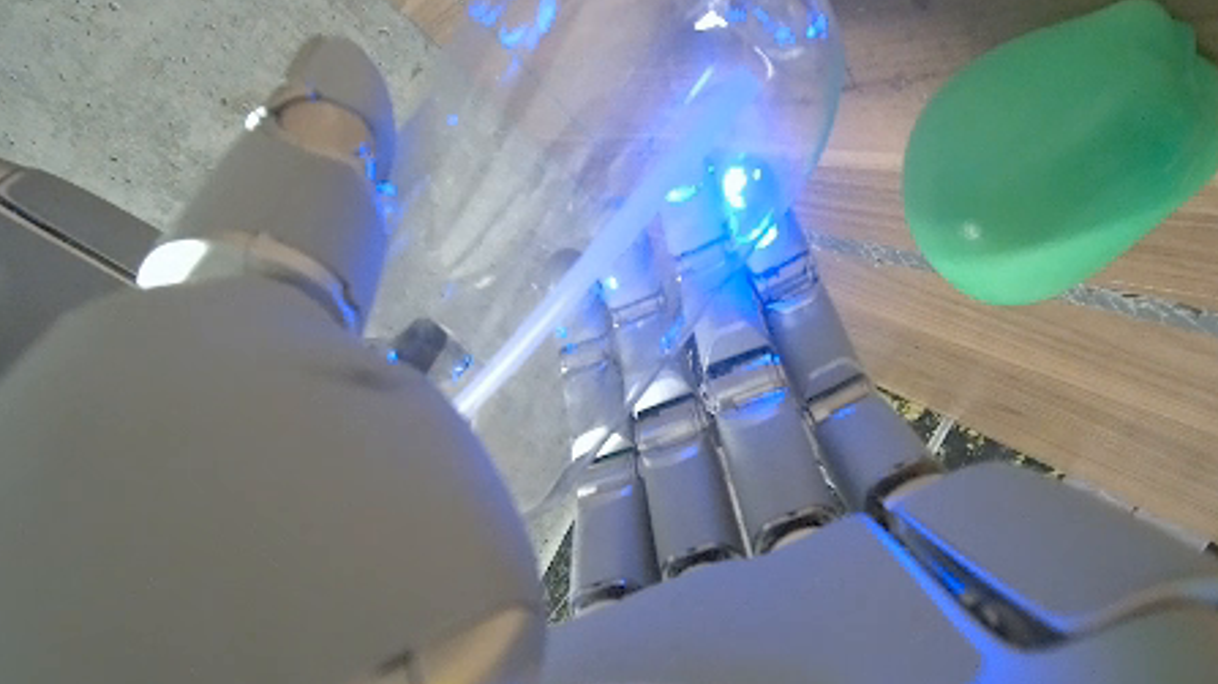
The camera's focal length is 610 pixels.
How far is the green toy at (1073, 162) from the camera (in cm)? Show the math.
Real size: about 6.3 cm
Opposite edges: (990, 51), (1134, 243)
Size in the image = sqrt((1134 - 990)^2 + (243 - 51)^2) = 240 px
Distance from the camera = focal length * real size / size in the image = 610 * 6.3 / 240 = 16.0 cm
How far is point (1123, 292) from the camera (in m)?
0.259
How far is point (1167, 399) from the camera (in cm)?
30.5
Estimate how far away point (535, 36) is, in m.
0.132
